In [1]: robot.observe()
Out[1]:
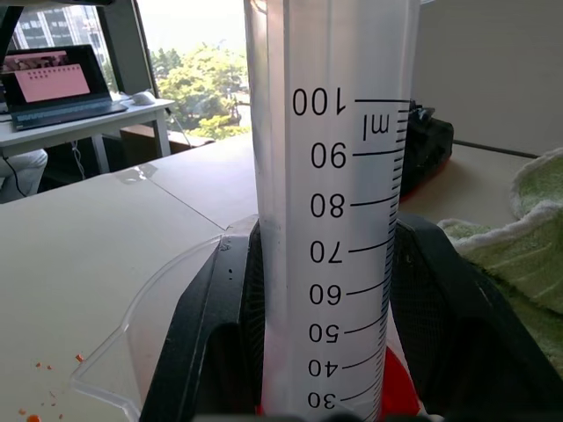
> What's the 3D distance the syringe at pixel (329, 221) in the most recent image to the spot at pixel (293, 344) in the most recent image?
3.2 centimetres
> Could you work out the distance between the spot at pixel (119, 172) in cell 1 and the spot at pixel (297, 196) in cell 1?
57.3 centimetres
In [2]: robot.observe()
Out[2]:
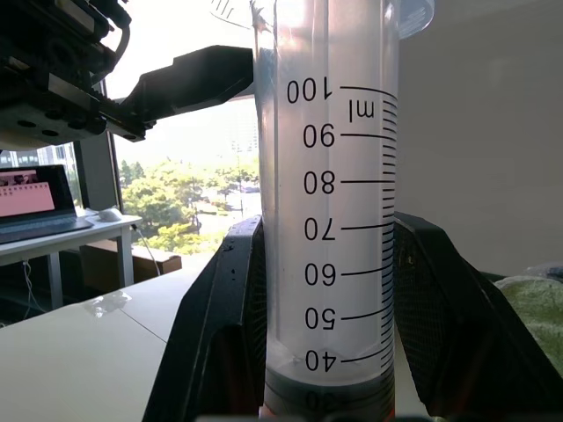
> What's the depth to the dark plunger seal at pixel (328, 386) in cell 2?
7.8 centimetres
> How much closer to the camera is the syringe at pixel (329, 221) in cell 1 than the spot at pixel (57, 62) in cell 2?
5.5 centimetres
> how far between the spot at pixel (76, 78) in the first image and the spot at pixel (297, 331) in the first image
109.7 centimetres
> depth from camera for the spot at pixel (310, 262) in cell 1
7.2 centimetres
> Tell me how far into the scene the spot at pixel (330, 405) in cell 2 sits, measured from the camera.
7.8 centimetres
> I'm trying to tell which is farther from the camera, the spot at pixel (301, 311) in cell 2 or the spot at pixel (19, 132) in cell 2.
The spot at pixel (19, 132) in cell 2
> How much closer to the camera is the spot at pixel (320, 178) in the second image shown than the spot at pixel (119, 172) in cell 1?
50.1 centimetres
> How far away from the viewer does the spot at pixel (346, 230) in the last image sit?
7.3 centimetres
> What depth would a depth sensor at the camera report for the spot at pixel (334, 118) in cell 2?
7.0 centimetres
